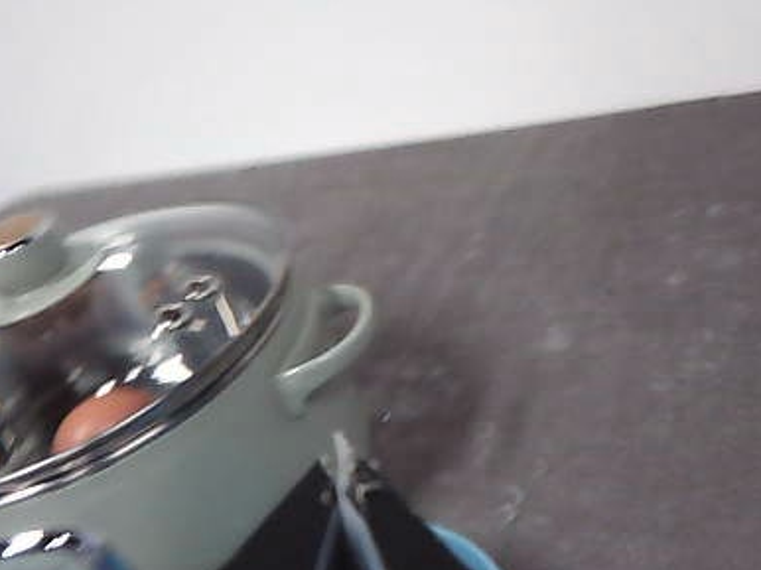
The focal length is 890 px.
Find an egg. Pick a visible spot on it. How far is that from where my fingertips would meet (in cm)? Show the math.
Where the fingertips would meet: at (342, 480), depth ~ 13.4 cm
Egg: at (97, 409), depth ~ 46.8 cm
Forward = object depth - fingertip depth = 46.8 - 13.4 = 33.4 cm
Right of the fingertips ~ -12.9 cm
Down from the fingertips ~ 2.7 cm
Total distance = sqrt(forward**2 + right**2 + down**2) = sqrt(33.4**2 + (-12.9)**2 + 2.7**2) = 35.9 cm
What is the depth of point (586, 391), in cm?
49.0
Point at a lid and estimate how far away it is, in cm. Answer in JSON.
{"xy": [83, 340], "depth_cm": 52.4}
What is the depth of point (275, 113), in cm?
92.7
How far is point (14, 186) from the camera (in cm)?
113.1
